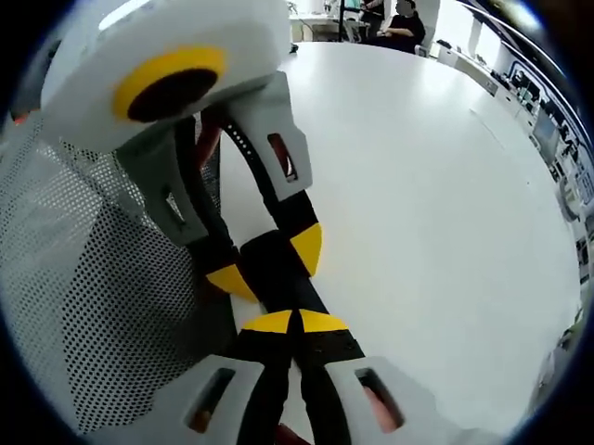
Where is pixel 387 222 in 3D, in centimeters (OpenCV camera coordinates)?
(8.4, -0.1, 16.6)

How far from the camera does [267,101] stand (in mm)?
80

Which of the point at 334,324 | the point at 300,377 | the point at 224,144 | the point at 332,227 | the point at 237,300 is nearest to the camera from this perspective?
the point at 334,324

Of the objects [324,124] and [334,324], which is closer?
[334,324]

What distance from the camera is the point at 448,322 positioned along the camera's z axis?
11.8 centimetres

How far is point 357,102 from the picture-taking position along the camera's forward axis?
25.6cm

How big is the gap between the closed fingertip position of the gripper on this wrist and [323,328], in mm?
40

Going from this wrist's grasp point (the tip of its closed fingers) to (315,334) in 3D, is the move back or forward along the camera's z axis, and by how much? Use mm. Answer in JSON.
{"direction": "back", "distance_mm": 44}

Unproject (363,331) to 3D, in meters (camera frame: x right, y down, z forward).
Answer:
(0.052, 0.083, 0.127)

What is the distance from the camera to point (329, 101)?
25.8 centimetres

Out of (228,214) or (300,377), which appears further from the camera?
(228,214)

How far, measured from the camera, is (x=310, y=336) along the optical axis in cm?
8.2

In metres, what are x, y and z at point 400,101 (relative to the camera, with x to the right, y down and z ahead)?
(0.187, -0.217, 0.263)

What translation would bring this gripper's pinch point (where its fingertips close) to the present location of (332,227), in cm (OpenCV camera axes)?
(2.1, -5.1, 3.9)

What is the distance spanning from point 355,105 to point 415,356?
1.064ft

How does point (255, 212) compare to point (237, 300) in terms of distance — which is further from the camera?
point (255, 212)

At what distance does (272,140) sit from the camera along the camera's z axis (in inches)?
3.73

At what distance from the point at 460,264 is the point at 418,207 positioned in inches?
3.02

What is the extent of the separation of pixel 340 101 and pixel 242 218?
235 mm

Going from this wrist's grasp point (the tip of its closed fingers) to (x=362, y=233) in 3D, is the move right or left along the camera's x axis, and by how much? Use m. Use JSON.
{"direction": "right", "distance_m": 0.047}

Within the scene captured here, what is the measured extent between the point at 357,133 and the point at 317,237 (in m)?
0.163

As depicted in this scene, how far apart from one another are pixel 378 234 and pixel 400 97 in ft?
0.960

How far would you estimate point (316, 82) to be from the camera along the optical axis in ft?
0.966

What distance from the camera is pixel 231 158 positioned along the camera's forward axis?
0.686ft

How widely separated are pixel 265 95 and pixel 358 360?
0.119 m

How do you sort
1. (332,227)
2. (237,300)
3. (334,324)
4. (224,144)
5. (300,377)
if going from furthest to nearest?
(224,144) → (332,227) → (237,300) → (300,377) → (334,324)

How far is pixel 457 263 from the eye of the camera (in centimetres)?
14.1
